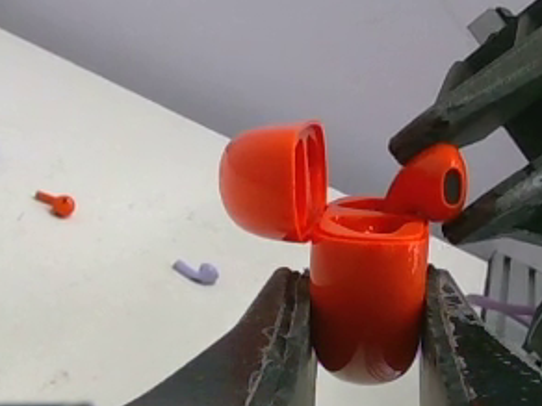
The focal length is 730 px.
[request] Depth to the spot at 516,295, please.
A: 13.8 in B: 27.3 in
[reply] B
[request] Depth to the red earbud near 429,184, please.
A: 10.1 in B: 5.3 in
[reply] B
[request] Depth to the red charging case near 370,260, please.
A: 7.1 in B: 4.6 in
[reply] B
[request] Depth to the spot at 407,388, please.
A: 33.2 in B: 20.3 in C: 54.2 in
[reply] B
